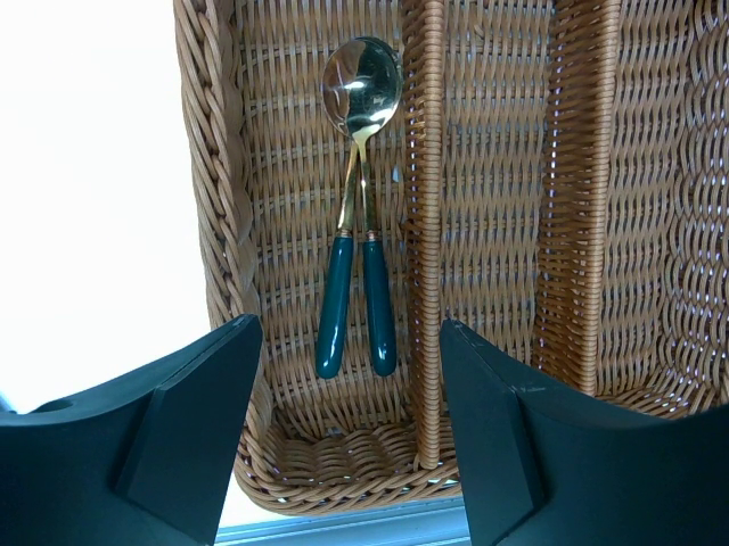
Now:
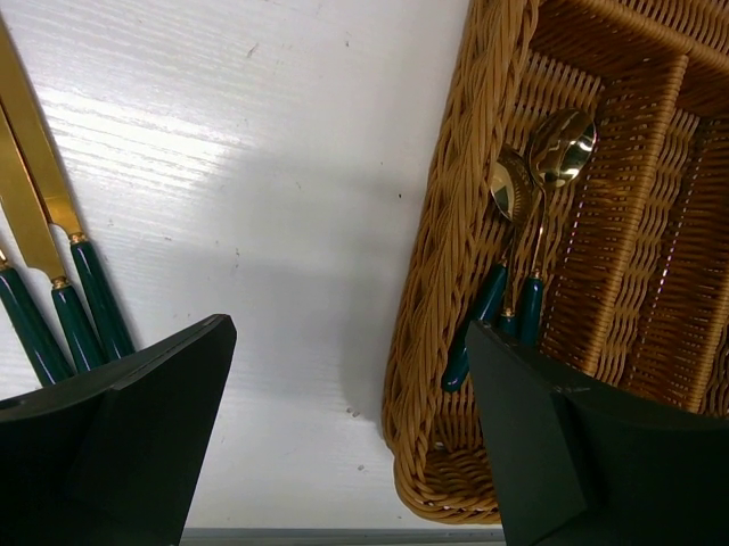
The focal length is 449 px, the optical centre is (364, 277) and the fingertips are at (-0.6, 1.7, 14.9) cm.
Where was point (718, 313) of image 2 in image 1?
[594, 232]
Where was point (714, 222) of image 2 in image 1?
[579, 122]
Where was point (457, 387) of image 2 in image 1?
[333, 371]
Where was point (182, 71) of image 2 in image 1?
out of view
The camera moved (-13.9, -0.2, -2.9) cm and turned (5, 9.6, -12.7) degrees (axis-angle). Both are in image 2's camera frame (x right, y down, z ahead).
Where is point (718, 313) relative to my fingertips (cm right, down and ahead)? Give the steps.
Match in image 1: (594, 232)
Lens distortion: small
With the camera's turn undone = (594, 232) rotated by (-5, -9.6, 12.7) degrees = (506, 313)
Disparity in x = 506 - 718 = -212 px
Pixels from centre = 506 - 364 = 142 px
Depth = (focal length * move right - pixels from centre * move ahead) / disparity = (449 * (-13.9) - 142 * (-2.9)) / (-212) = (-6241.1 - (-411.8)) / (-212) = -5829.3 / (-212) = 27.5 cm
Right of the camera ≈ 22.0 cm
Down from the camera ≈ 2.3 cm
Offset = (right, down, depth) - fingertips = (22.0, 2.3, 27.5) - (-0.6, 1.7, 14.9) = (22.6, 0.6, 12.6) cm
Between the fingers? no
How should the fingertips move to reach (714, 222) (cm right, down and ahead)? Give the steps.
Match in image 1: (579, 122)
Lens distortion: small
With the camera's turn undone = (579, 122) rotated by (-5, -9.6, 12.7) degrees = (511, 211)
Disparity in x = 511 - 714 = -203 px
Pixels from centre = 511 - 364 = 147 px
Depth = (focal length * move right - pixels from centre * move ahead) / disparity = (449 * (-13.9) - 147 * (-2.9)) / (-203) = (-6241.1 - (-426.3)) / (-203) = -5814.8 / (-203) = 28.6 cm
Right of the camera ≈ 22.6 cm
Down from the camera ≈ -3.5 cm
Offset = (right, down, depth) - fingertips = (22.6, -3.5, 28.6) - (-0.6, 1.7, 14.9) = (23.2, -5.2, 13.7) cm
Between the fingers? no
